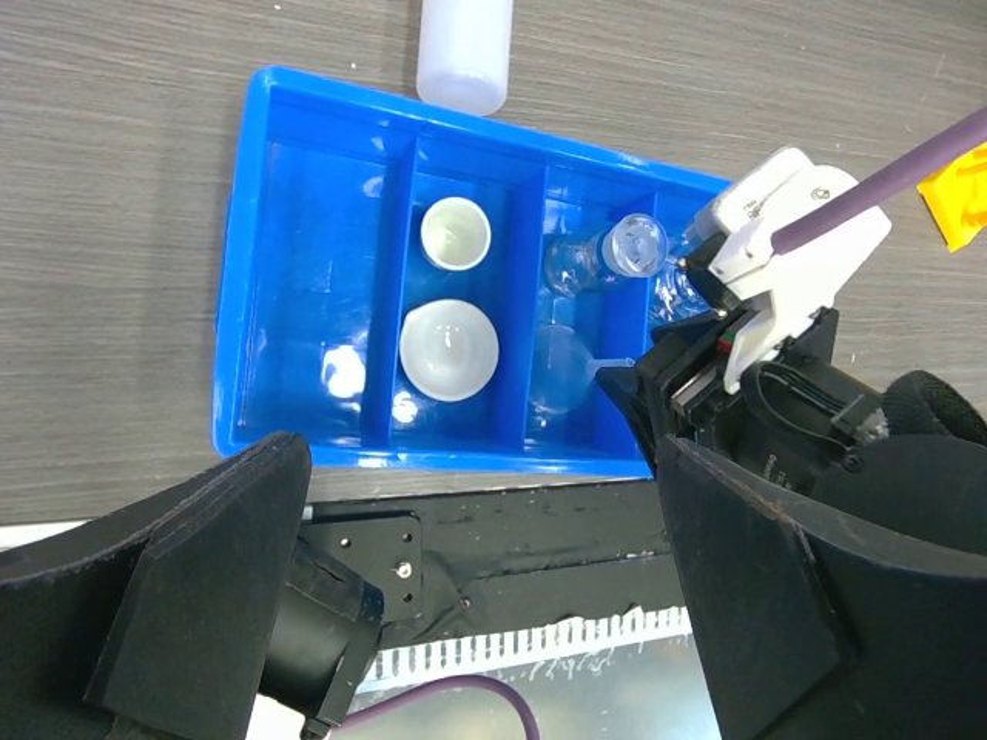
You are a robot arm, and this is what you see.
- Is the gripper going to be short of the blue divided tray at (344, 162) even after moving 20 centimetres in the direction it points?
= yes
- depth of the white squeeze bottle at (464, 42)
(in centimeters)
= 36.6
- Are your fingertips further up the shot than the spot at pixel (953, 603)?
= yes
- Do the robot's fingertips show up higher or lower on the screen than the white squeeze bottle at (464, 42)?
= lower
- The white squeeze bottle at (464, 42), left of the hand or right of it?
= left
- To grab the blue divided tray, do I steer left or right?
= left
